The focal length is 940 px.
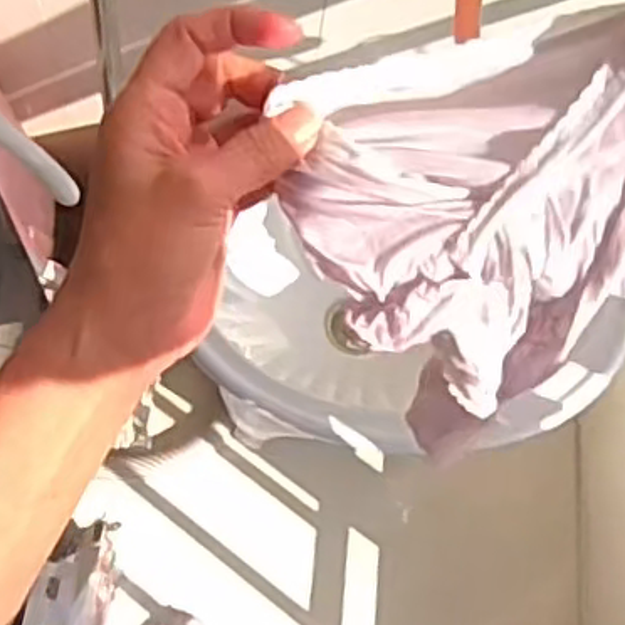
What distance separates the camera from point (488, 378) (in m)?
0.381

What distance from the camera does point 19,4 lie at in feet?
3.200

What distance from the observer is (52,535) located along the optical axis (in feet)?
1.154

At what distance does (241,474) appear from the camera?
1.431 m

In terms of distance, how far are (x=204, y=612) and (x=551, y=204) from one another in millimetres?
1173

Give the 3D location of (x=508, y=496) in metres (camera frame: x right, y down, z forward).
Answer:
(0.270, 0.254, 1.477)

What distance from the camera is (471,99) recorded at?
34.4cm

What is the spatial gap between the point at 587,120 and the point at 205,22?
0.441 ft

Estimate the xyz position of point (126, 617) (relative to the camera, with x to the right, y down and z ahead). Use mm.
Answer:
(-261, 413, 1343)

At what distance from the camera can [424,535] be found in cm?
144.8

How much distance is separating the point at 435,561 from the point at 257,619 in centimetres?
26.3

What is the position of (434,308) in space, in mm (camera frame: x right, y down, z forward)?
(42, -3, 350)

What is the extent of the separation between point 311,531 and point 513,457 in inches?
12.38

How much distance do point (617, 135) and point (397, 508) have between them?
118.3cm

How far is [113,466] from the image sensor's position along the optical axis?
1.360 m

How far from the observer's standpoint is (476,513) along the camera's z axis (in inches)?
57.68

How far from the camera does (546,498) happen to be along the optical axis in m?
1.481
